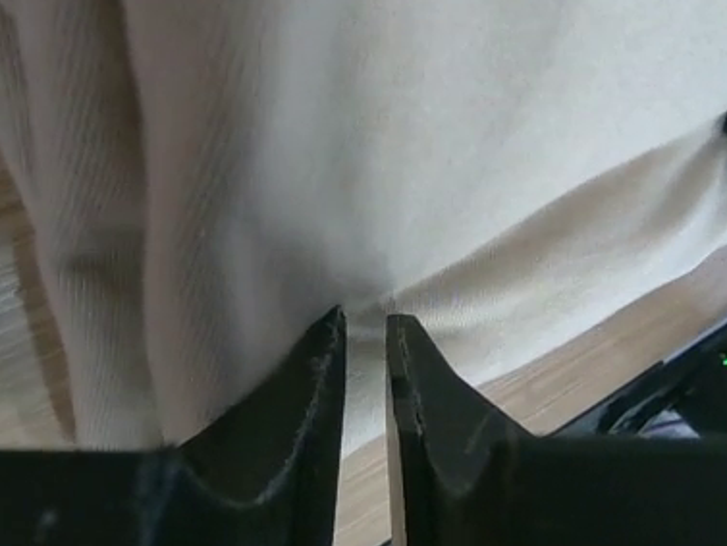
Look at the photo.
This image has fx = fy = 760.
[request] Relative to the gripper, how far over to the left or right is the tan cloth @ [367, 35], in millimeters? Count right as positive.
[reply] +1
